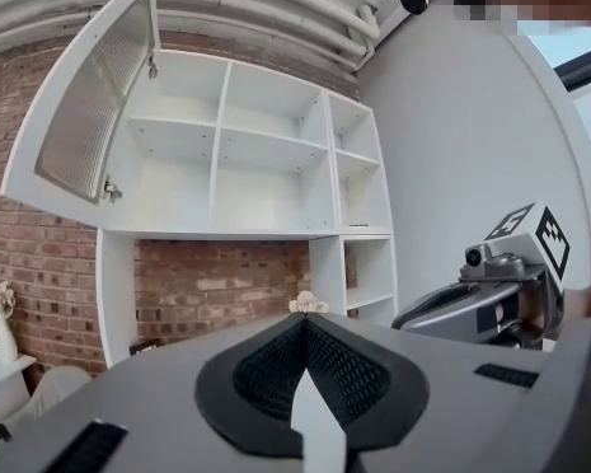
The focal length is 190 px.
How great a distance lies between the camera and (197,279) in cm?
72.0

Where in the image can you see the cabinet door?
[93, 95]

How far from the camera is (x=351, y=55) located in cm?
100.2

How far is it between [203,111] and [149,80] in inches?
11.18

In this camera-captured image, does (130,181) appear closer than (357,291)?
Yes

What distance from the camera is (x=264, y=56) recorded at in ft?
3.095

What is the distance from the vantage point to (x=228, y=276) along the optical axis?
0.772 m

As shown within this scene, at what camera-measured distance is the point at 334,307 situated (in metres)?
0.668

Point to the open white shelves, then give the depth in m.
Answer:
[266, 159], 0.727 m

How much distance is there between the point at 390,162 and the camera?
1060mm

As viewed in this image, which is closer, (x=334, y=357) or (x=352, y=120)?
(x=334, y=357)

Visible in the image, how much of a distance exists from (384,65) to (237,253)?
159.6 centimetres

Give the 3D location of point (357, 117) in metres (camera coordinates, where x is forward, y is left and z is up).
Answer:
(0.861, -0.324, 0.622)

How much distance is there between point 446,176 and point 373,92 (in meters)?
0.882

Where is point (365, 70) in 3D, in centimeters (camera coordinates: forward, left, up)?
(115.9, -55.5, 133.4)

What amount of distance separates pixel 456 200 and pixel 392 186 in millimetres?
404

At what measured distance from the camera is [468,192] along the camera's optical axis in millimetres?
677

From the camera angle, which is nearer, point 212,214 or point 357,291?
point 212,214

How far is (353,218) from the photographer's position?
0.948 metres
